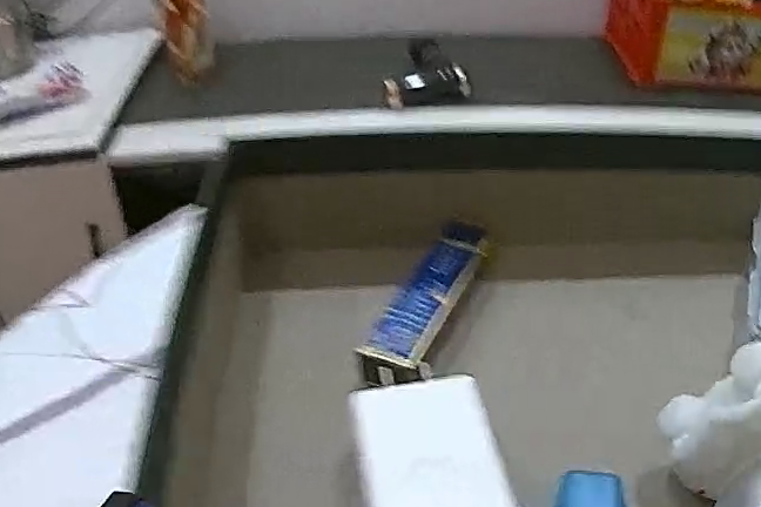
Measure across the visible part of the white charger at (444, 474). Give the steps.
Physical size ≈ 4.0 cm
Edge pixels: (361, 498), (501, 458)
Size in pixels = √((501 - 361)² + (498 - 458)²) = 146 px
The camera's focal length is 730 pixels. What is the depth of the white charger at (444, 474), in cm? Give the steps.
Distance from the camera = focal length · physical size / size in pixels = 730 · 4.0 / 146 = 20.0 cm
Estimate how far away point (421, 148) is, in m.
0.269
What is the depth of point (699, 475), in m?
0.196
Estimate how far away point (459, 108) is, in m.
1.023
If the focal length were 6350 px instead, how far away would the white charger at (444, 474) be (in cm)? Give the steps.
Distance from the camera = focal length · physical size / size in pixels = 6350 · 4.0 / 146 = 174.0 cm
